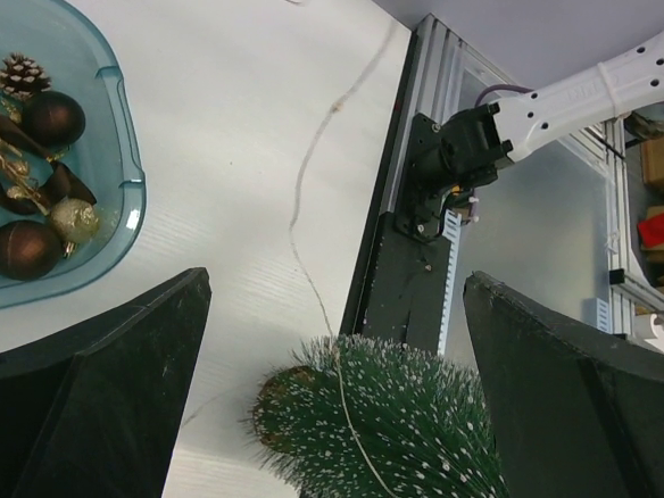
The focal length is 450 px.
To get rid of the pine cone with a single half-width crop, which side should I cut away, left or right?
Left.
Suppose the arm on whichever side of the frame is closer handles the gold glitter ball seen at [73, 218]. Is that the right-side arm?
No.
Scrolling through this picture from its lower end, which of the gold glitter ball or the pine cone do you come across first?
The gold glitter ball.
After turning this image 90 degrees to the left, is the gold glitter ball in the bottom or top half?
Bottom.
